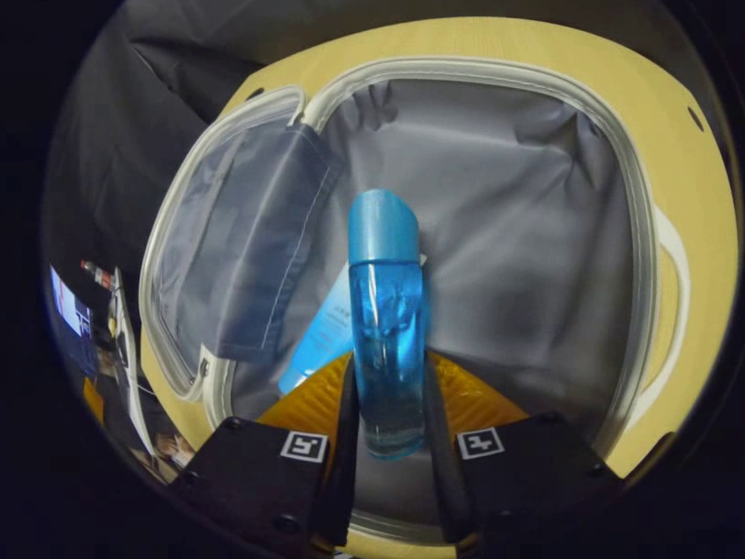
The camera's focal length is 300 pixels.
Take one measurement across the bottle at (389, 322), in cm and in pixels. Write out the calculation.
Real size ≈ 3.1 cm
Edges: (352, 325), (422, 321)
Apparent size = √((422 − 352)² + (325 − 321)²) = 70 px
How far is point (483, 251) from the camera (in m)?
0.177
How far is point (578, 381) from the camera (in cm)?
11.9
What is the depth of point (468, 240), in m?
0.184
